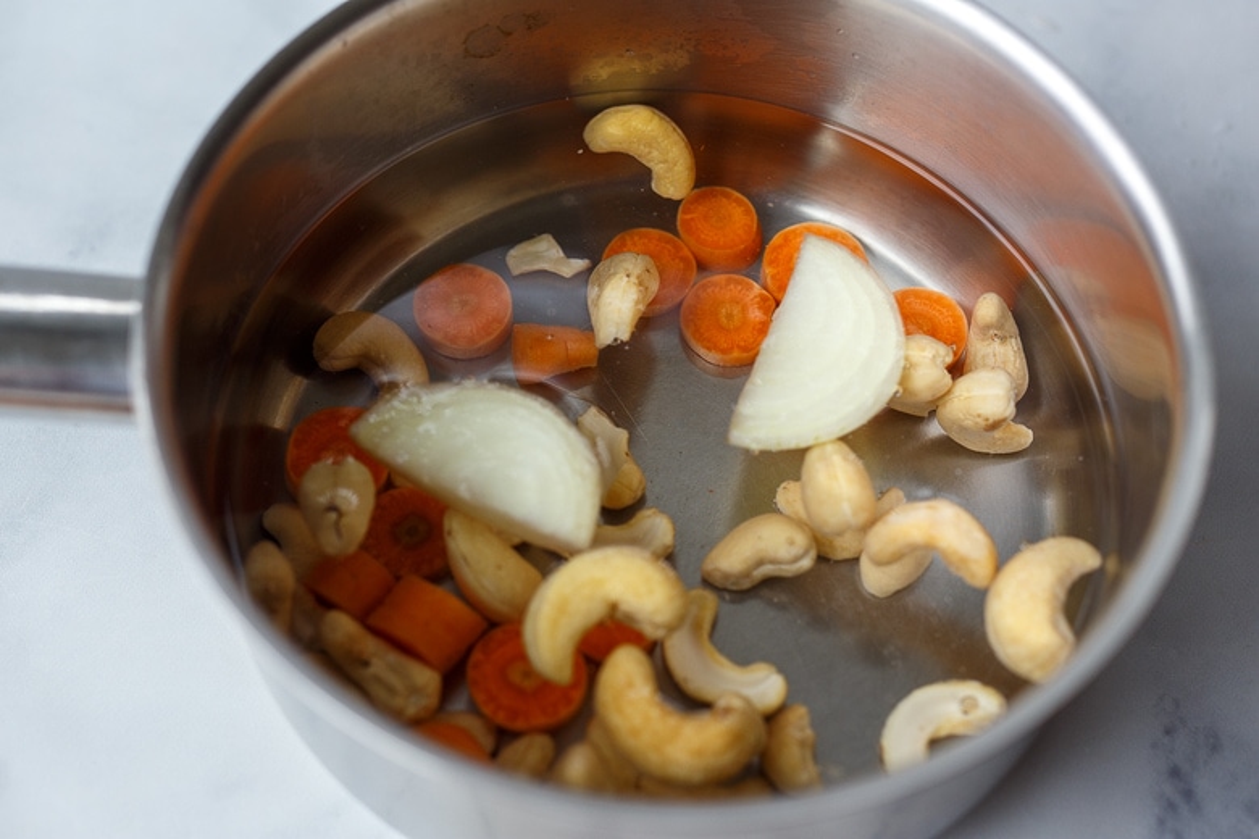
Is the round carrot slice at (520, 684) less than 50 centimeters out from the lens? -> yes
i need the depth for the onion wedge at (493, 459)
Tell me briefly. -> Estimated at 34 centimeters.
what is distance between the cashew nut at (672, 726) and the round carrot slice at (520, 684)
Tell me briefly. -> About 4 centimeters, straight-line.
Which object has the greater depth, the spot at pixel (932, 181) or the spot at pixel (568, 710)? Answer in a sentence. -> The spot at pixel (932, 181) is further away.
